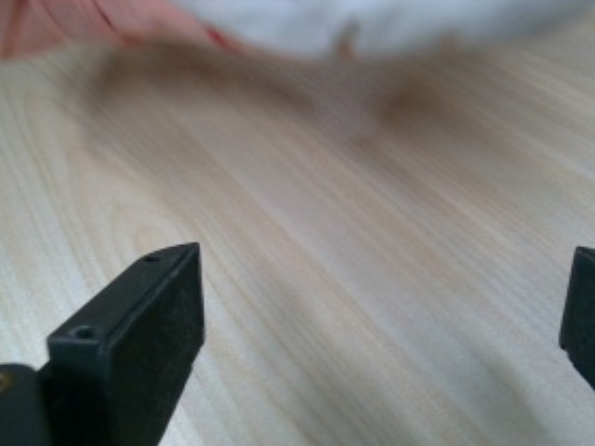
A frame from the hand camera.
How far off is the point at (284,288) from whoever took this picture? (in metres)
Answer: 0.140 m
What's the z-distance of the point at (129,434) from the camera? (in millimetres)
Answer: 67 mm
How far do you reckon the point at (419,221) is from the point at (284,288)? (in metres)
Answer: 0.046 m
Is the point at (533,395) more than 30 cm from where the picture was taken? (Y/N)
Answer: N
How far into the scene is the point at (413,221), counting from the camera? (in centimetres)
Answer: 14.4 cm
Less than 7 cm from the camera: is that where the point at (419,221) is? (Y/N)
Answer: N
